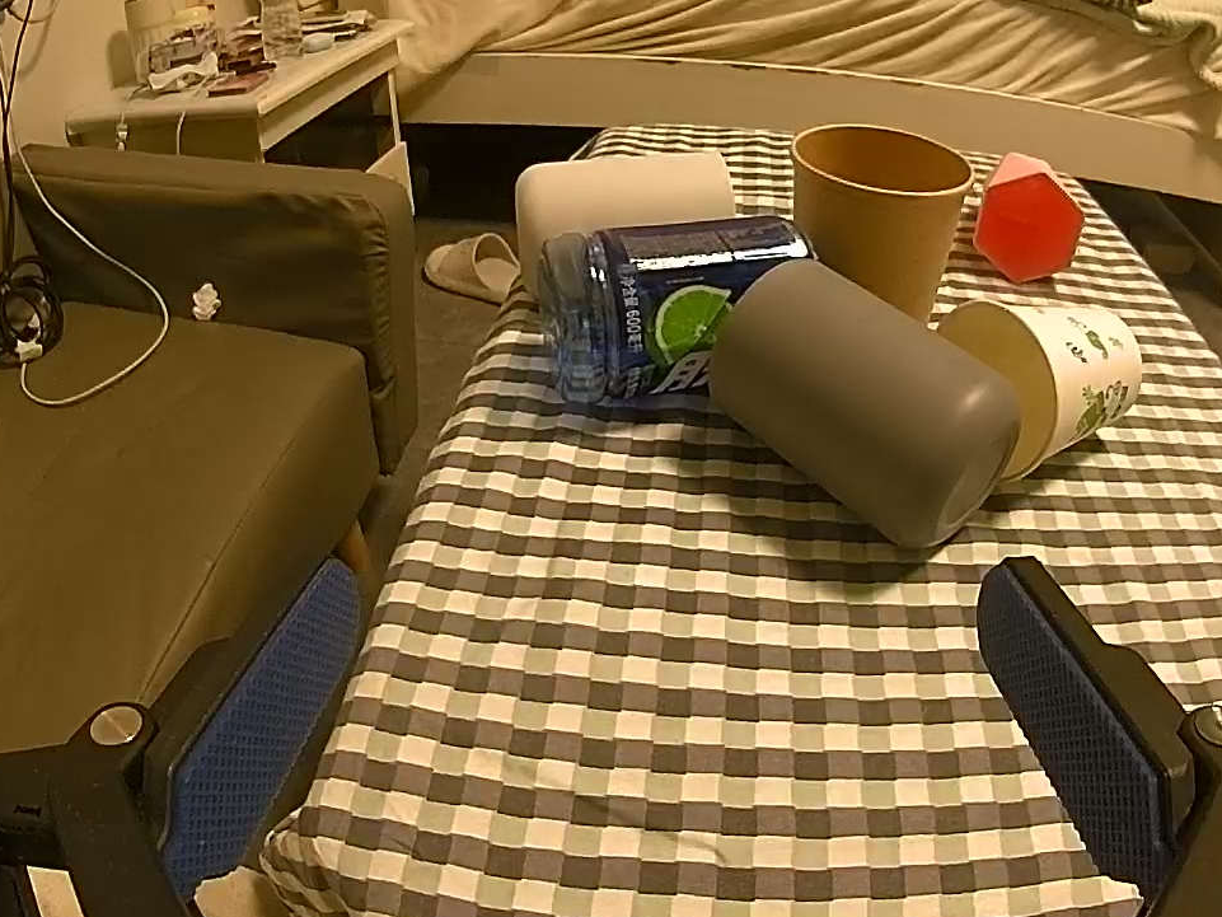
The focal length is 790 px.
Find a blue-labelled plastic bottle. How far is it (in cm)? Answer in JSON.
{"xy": [633, 305], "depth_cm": 29.1}
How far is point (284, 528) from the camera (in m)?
0.59
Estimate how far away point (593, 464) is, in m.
0.30
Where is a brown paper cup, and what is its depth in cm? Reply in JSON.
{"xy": [860, 232], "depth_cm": 32.5}
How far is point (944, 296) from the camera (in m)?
0.41
